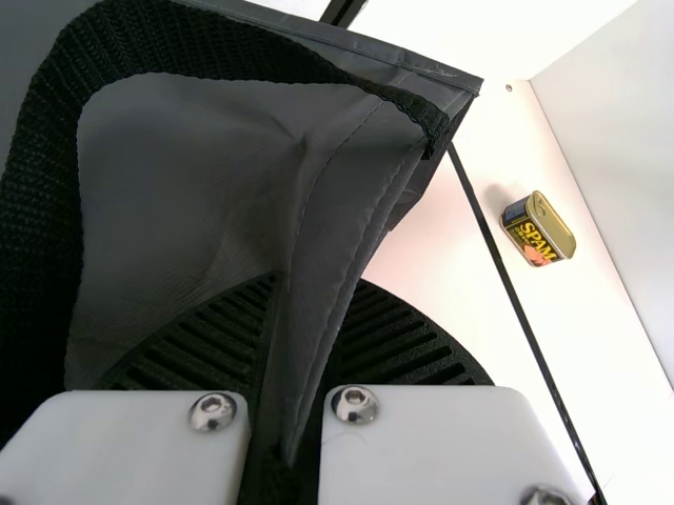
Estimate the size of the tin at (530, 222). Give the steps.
Physical size ≈ 9.5 cm
Edges: (515, 202), (559, 260)
Size in the image = √((559 - 515)² + (260 - 202)²) = 73 px
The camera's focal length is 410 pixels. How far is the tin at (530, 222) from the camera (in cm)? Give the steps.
Depth = focal length · physical size / size in the image = 410 · 9.5 / 73 = 53.4 cm
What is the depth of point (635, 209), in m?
0.65
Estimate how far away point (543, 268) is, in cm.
57.7
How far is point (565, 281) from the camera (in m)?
0.59
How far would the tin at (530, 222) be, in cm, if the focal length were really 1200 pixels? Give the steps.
Depth = focal length · physical size / size in the image = 1200 · 9.5 / 73 = 156.2 cm
